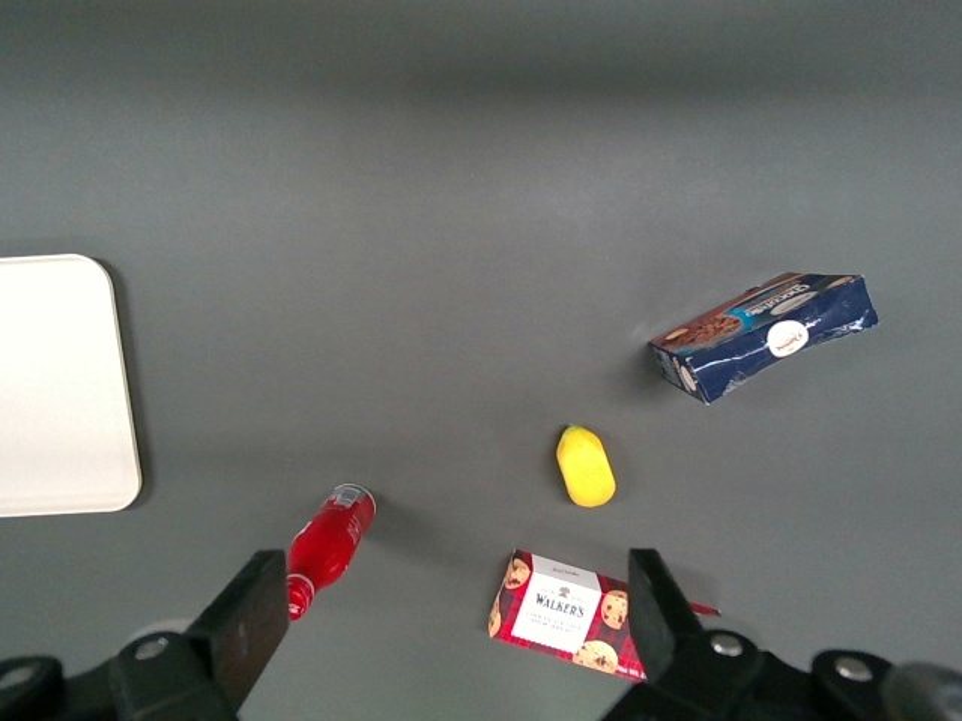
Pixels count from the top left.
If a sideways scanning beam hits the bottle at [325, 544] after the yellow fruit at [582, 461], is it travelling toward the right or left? left
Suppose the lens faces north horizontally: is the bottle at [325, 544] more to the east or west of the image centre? west
